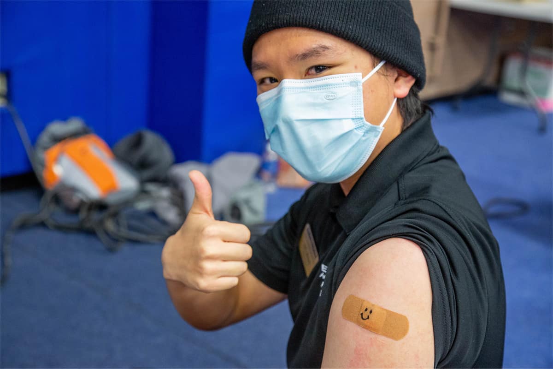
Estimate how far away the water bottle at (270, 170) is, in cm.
344.9
